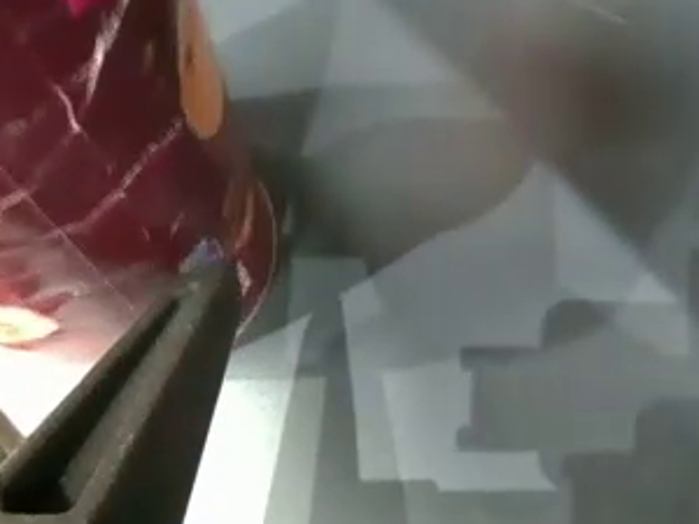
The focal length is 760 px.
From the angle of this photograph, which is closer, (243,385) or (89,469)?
(89,469)

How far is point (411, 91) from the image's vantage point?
21.4 cm

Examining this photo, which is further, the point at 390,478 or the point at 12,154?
the point at 390,478

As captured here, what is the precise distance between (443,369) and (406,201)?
4.6 centimetres

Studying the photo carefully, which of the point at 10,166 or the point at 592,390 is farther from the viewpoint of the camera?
the point at 592,390

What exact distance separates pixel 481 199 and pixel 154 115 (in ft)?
0.408

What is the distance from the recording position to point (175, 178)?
4.05 inches

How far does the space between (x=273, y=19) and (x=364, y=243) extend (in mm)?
73

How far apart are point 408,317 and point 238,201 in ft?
0.224

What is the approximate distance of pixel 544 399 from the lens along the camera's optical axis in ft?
0.592

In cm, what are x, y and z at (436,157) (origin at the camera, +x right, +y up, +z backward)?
(2.4, 2.8, -20.6)

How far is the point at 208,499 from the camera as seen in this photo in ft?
0.566

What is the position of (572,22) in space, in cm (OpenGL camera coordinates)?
(6.7, 7.2, -22.6)

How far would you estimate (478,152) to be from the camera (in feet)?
0.679

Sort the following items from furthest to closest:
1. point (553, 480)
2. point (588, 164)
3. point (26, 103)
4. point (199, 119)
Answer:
point (588, 164), point (553, 480), point (199, 119), point (26, 103)

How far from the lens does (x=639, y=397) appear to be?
0.181 m

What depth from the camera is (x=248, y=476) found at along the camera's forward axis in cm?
17.4

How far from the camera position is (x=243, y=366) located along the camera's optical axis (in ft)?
0.606

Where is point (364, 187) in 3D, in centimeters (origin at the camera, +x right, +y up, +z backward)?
(0.5, 1.9, -20.2)

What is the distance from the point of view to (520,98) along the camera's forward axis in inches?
8.43

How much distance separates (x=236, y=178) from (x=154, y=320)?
0.105 ft

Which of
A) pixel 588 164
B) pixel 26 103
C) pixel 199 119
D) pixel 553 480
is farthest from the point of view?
pixel 588 164

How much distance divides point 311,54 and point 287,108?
0.019 metres
